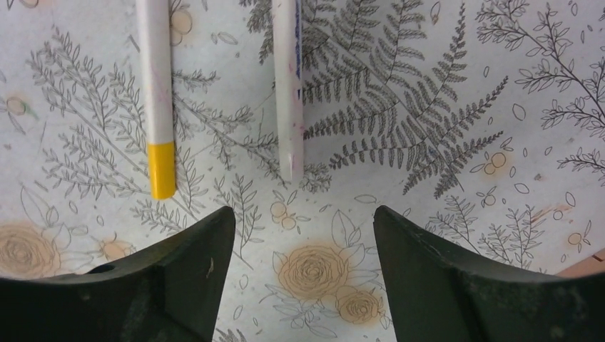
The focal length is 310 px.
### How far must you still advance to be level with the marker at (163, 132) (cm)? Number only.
3.1

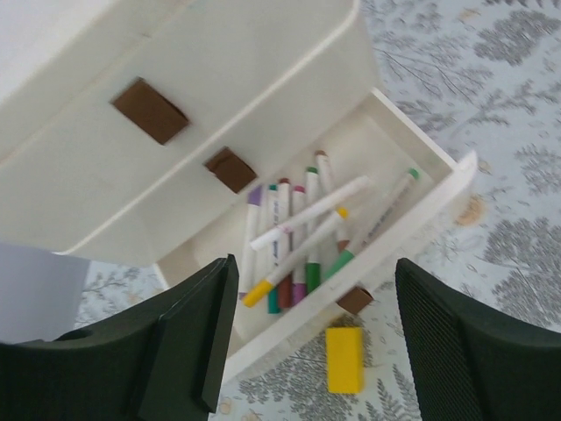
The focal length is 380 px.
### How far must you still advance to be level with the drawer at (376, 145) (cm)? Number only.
20.1

